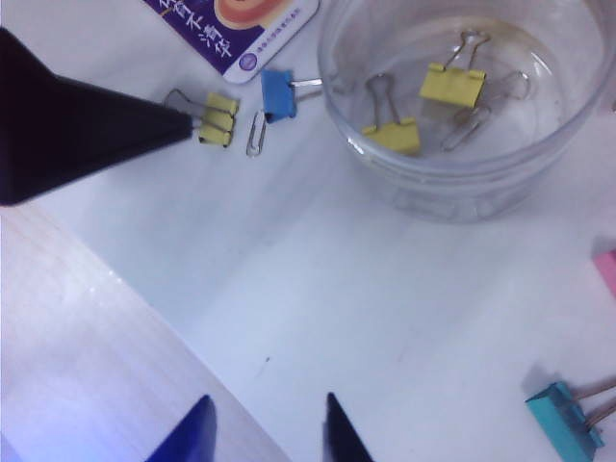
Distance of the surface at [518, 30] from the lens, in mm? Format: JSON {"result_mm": 202}
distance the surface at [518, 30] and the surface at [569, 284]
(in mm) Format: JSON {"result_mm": 117}
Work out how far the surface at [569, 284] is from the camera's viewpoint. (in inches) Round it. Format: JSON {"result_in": 7}
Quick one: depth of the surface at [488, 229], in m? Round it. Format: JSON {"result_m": 0.19}
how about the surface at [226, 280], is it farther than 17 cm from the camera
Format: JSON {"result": true}
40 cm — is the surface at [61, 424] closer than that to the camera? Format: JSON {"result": true}
